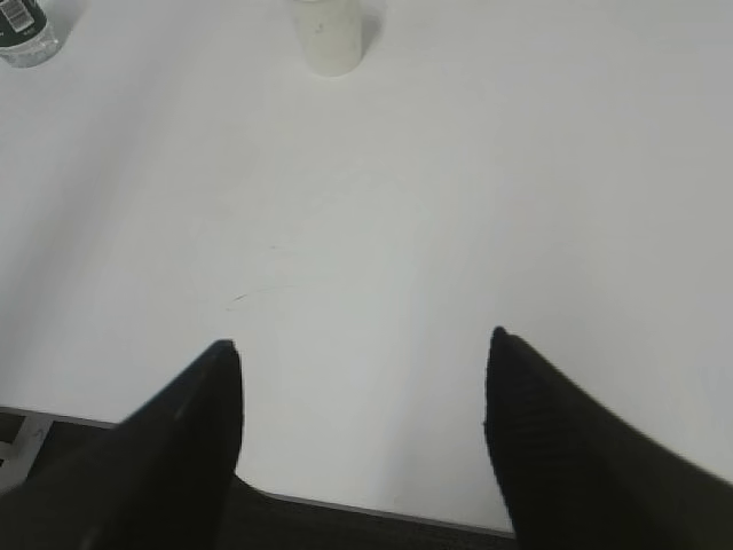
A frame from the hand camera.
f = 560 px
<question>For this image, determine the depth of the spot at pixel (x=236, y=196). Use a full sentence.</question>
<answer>Relative to the camera, the spot at pixel (x=236, y=196) sits at a depth of 454 millimetres.</answer>
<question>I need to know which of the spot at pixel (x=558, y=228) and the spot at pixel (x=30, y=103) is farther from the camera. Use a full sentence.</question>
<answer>Of the two, the spot at pixel (x=558, y=228) and the spot at pixel (x=30, y=103), the farther is the spot at pixel (x=30, y=103).</answer>
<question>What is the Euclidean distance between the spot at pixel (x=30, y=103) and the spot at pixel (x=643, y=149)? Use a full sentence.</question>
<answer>The actual distance between the spot at pixel (x=30, y=103) and the spot at pixel (x=643, y=149) is close to 550 millimetres.</answer>
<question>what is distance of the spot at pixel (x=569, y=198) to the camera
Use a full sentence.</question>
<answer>Along the camera's viewing axis, the spot at pixel (x=569, y=198) is 420 millimetres out.</answer>
